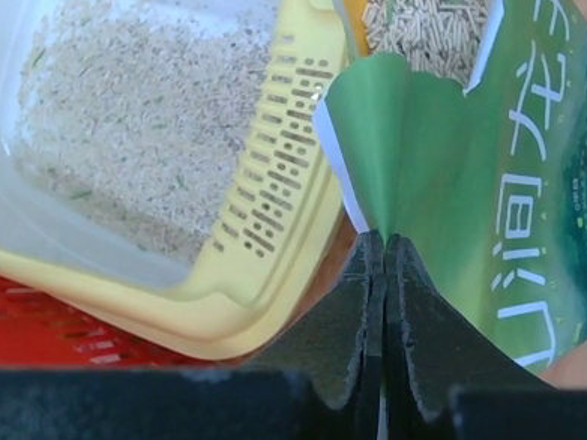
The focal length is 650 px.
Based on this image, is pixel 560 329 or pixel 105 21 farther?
pixel 105 21

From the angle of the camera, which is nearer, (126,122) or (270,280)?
(270,280)

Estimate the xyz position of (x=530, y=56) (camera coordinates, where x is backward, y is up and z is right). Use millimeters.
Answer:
(-207, 55, 80)

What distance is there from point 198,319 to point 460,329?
32.2cm

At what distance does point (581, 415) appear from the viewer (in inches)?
1.22

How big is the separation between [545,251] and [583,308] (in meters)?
0.046

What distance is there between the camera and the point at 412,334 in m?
0.089

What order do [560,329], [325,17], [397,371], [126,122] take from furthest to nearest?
[126,122] > [325,17] > [560,329] > [397,371]

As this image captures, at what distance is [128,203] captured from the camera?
540 mm

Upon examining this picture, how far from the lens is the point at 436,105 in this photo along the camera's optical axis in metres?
0.162

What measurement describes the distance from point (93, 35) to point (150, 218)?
16.3cm

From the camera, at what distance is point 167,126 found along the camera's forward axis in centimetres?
52.4

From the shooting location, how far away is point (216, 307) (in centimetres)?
39.4

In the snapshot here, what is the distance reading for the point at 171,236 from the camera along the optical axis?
52.3cm

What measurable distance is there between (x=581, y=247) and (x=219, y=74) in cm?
32.1

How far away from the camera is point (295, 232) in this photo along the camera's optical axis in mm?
384

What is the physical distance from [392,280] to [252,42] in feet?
1.340

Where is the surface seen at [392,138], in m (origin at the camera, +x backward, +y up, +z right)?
(-0.149, 0.019, 0.023)

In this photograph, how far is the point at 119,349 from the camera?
0.452 metres

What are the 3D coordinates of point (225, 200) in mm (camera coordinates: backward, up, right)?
(-412, 13, -40)

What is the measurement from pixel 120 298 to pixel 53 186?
202 millimetres

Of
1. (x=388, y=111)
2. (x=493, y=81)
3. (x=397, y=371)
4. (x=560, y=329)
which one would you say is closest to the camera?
(x=397, y=371)

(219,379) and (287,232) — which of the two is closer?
(219,379)
